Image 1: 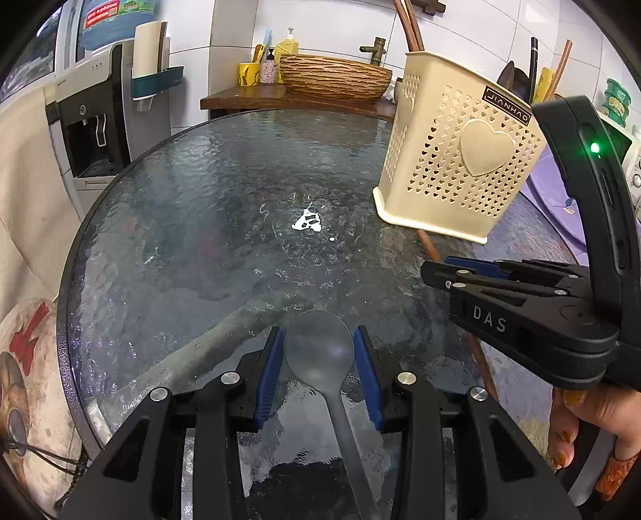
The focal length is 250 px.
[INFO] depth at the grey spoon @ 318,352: 123 mm.
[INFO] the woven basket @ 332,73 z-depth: 529 mm.
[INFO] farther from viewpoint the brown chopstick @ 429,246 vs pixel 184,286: The brown chopstick @ 429,246.
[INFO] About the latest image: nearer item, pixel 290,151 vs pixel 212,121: Pixel 290,151.
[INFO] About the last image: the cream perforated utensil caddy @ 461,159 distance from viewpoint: 160 mm.
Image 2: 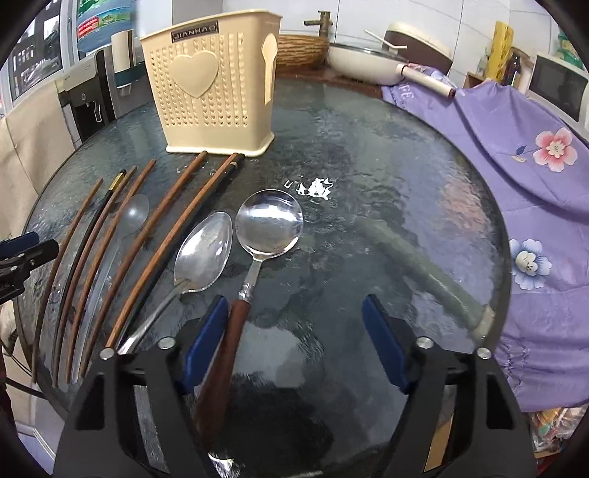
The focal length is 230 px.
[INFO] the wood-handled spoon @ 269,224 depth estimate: 145 mm.
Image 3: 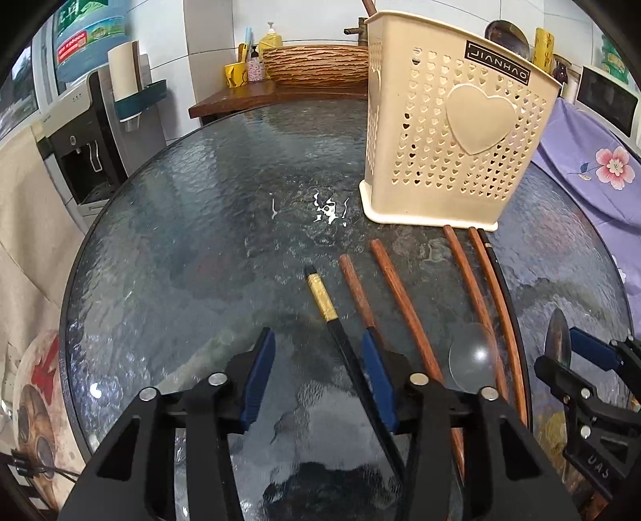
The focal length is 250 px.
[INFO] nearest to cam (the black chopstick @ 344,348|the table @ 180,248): The black chopstick.
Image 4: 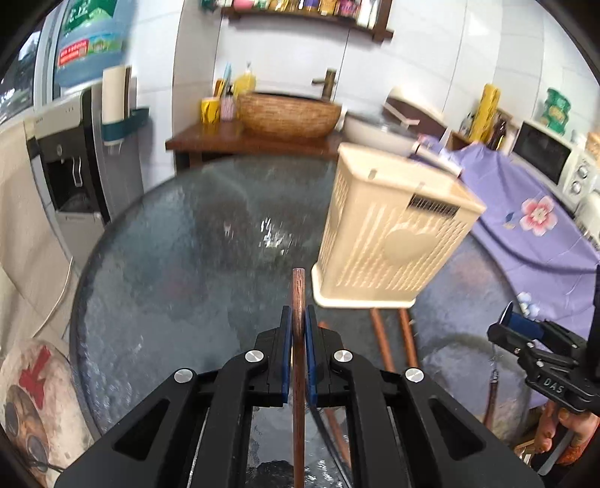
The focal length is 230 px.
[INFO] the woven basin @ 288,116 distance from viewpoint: 610 mm.
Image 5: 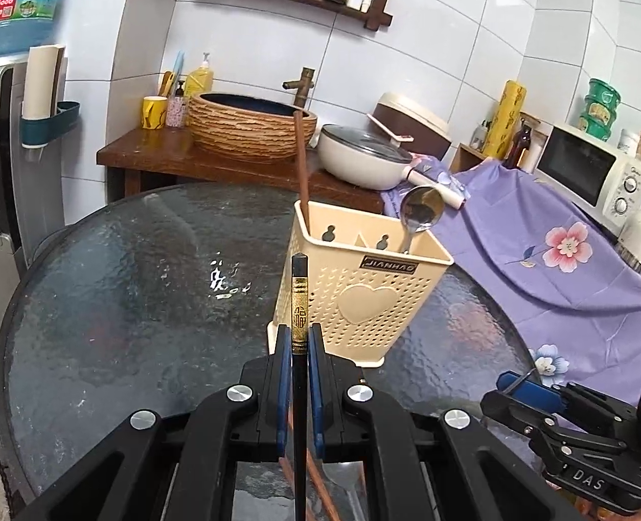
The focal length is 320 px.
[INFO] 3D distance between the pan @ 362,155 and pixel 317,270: 609 mm.
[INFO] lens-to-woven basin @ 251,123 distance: 696 mm.
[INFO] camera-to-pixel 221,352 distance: 304 mm.
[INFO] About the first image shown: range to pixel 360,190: 252 mm.
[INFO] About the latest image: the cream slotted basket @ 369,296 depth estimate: 270 mm.
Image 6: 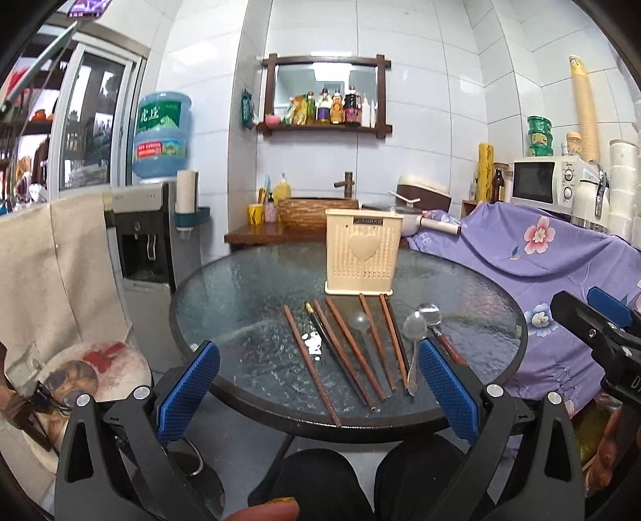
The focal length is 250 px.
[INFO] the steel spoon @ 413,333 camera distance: 328 mm.
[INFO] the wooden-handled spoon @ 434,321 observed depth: 356 mm.
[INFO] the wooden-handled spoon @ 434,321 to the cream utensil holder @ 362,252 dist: 177 mm.
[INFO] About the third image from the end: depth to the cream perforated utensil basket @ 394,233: 181 mm.
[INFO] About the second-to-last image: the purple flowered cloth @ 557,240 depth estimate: 725 mm.
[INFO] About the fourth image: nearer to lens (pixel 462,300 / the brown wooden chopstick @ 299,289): The brown wooden chopstick @ 299,289.
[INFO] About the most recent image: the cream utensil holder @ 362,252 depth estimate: 442 mm.
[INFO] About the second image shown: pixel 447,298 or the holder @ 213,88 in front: Pixel 447,298.
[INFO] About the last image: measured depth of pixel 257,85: 1111 mm.
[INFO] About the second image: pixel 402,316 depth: 128 mm.
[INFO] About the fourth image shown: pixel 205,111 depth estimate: 773 mm.
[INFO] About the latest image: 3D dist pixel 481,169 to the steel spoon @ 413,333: 1298 mm.
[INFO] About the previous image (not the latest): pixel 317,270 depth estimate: 244 mm.
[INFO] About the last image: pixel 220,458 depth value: 683 mm.
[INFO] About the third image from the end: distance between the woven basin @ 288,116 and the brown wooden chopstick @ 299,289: 644 mm.
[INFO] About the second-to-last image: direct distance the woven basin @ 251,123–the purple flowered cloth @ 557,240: 905 mm.
